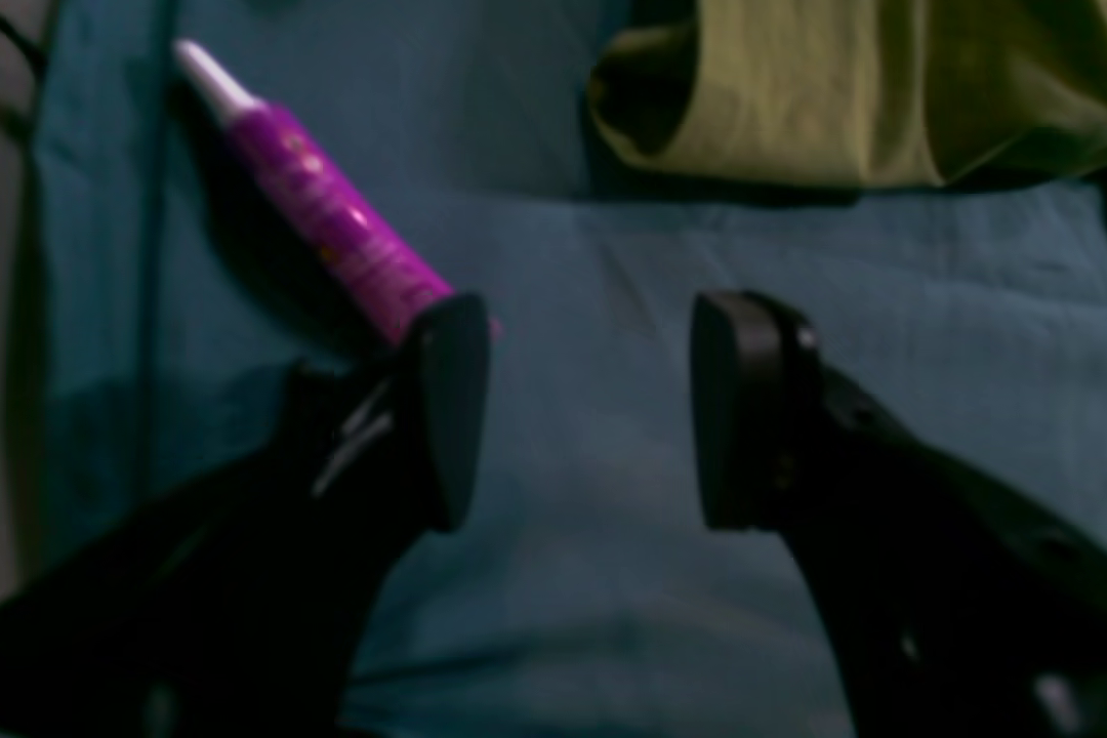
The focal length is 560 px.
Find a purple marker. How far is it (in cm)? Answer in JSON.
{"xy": [375, 264], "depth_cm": 12.8}
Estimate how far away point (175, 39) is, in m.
0.120
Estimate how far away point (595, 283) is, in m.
0.164
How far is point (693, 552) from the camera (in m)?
0.175
